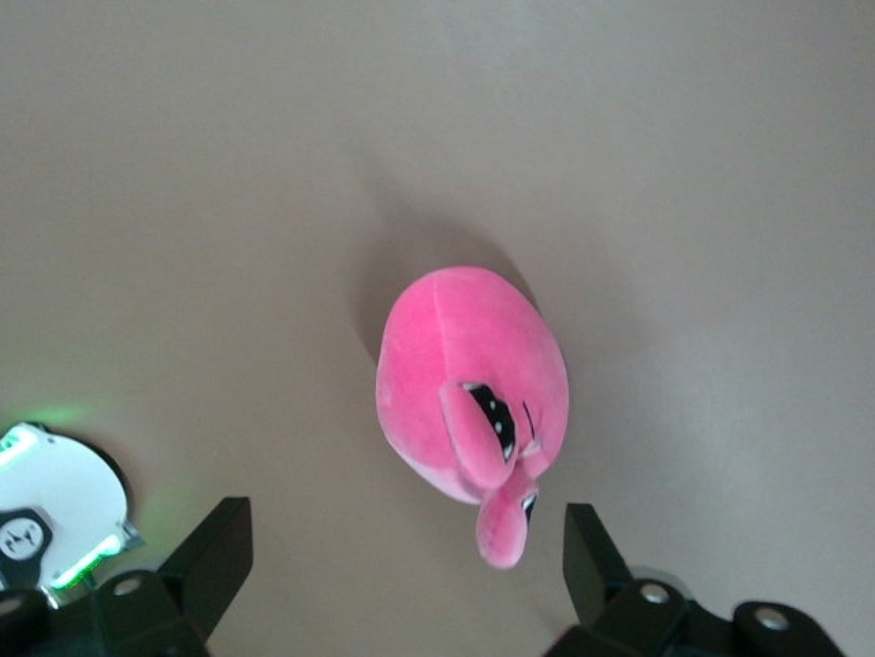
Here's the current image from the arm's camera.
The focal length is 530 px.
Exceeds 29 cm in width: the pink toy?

no

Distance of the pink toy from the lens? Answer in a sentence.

The camera's distance to the pink toy comes out to 33.7 cm.

